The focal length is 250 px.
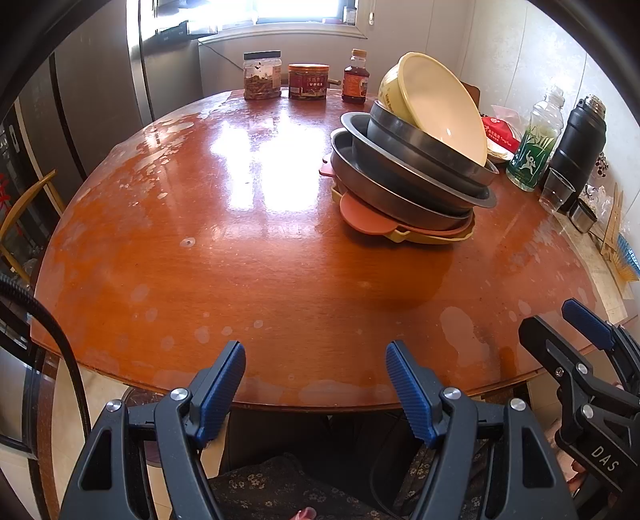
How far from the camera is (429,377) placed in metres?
0.08

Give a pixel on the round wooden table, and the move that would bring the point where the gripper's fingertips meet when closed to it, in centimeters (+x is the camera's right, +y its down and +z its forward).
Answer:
(240, 260), offset (-5.8, -4.9, 5.0)

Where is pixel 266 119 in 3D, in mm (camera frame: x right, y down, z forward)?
(-95, -297, 378)

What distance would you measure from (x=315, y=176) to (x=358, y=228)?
122 mm

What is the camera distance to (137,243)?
0.18 meters

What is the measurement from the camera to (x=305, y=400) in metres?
0.13

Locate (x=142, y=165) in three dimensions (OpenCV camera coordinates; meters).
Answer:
(-0.272, -0.177, 0.279)

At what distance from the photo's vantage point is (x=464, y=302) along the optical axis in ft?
0.56

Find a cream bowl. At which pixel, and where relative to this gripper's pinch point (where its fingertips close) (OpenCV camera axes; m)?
(440, 104), offset (0.112, -0.193, 0.029)

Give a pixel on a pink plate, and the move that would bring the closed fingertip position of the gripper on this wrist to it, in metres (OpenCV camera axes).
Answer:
(360, 216), offset (0.031, -0.080, 0.039)

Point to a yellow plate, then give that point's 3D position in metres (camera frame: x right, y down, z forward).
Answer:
[432,238], at (0.088, -0.031, 0.173)

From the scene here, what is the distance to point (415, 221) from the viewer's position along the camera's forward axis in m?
0.16

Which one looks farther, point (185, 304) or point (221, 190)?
point (221, 190)

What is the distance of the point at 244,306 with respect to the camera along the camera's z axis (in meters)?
0.16

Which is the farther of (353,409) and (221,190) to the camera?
(221,190)

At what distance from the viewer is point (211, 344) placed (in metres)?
0.14

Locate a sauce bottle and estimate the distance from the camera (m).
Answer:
(355, 78), 0.432 m

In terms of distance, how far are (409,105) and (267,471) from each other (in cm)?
35.4

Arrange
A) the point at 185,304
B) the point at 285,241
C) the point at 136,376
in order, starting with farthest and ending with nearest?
1. the point at 285,241
2. the point at 185,304
3. the point at 136,376

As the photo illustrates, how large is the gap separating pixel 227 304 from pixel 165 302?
5.1 centimetres

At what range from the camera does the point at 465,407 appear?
6.2 cm
